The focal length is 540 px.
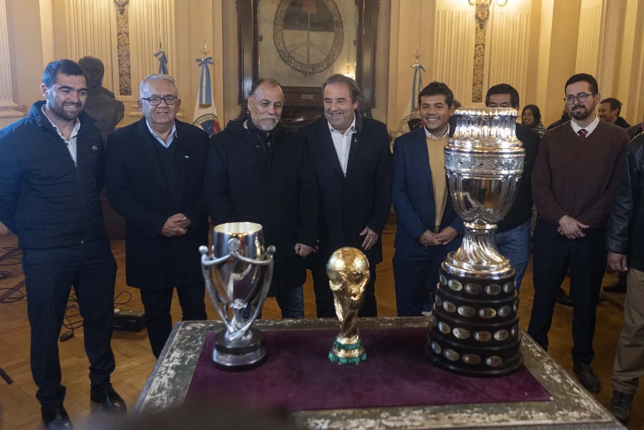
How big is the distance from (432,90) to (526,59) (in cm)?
546

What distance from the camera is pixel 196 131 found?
2.55 meters

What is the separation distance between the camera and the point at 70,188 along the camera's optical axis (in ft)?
7.29

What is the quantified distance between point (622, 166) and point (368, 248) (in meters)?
1.25

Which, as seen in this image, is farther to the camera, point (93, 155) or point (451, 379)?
point (93, 155)

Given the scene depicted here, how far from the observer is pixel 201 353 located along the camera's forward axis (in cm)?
149

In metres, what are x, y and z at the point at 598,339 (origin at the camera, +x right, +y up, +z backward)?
(1.65, -0.75, -3.25)

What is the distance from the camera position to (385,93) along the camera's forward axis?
7184mm

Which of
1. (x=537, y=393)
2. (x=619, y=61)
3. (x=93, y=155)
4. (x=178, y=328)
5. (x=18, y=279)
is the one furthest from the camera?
(x=619, y=61)

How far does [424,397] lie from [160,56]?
566 cm

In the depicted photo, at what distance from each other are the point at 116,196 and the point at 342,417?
5.45 feet

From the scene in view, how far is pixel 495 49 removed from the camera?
23.8ft

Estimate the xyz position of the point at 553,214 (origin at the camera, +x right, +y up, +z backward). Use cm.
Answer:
(110, 0, -259)

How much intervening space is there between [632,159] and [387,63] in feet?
17.0

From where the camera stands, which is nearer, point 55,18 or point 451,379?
point 451,379

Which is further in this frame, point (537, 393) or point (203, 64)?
point (203, 64)

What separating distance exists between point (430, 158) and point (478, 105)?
5119 millimetres

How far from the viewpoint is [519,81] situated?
7.39 metres

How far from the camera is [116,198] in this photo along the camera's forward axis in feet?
7.97

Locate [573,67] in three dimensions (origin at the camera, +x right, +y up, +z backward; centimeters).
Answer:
(331, 194, -715)

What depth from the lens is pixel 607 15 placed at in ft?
20.1

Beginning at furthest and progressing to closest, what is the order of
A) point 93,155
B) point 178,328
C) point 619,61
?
point 619,61
point 93,155
point 178,328

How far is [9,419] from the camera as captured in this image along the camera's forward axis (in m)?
2.34
